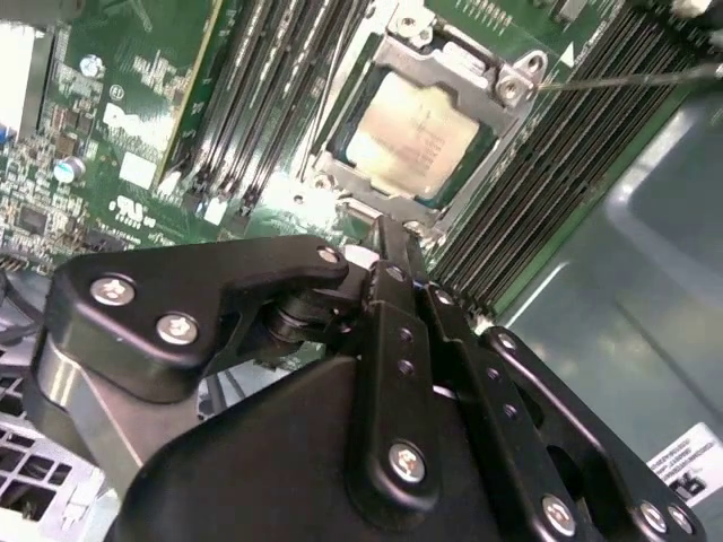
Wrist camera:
estimated 3D distance, the cpu at (417, 134) to the green board at (114, 113) (cm) = 12.3
pixel (498, 229) z-depth (cm) = 20.8
the cpu at (417, 134) distance from lens (cm) = 17.9
the green board at (114, 113) camera depth (cm) = 18.0
pixel (484, 84) distance from viewpoint (cm) = 17.3
further back: pixel (321, 233) or pixel (263, 464) = pixel (321, 233)
pixel (183, 157) z-depth (cm) = 17.6
